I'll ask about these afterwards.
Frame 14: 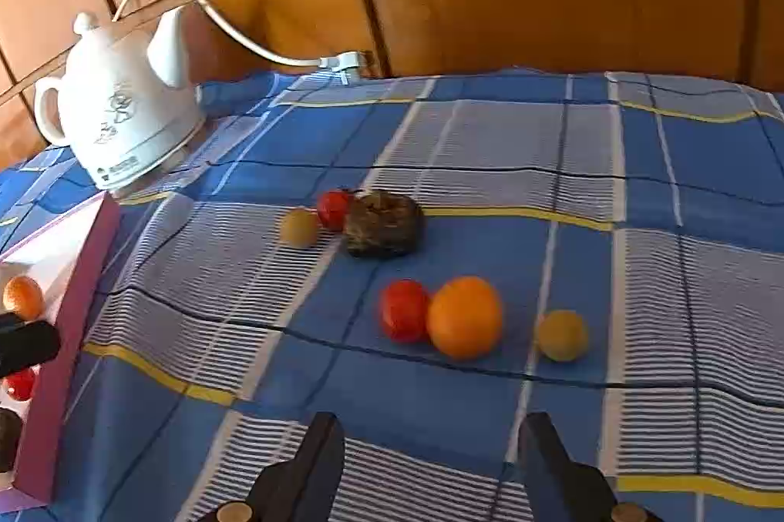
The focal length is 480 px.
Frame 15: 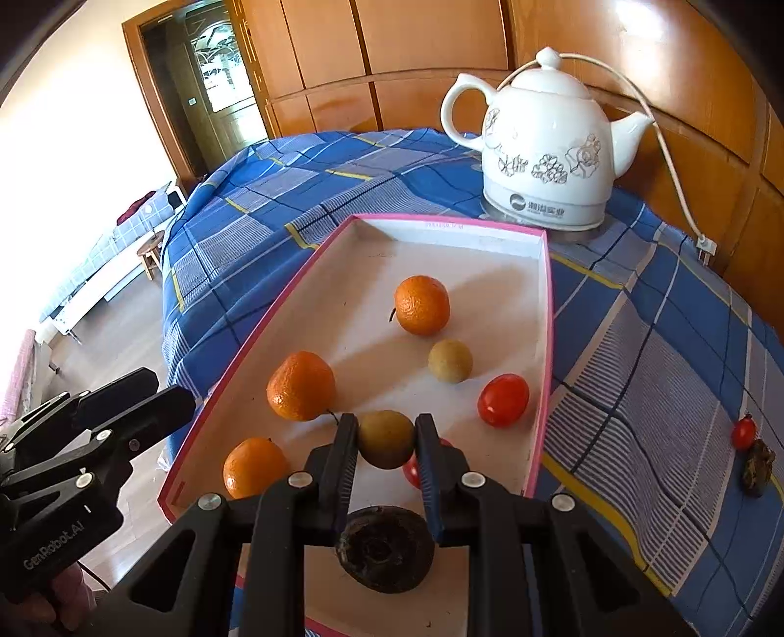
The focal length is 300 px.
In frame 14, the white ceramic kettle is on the left.
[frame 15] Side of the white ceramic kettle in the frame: right.
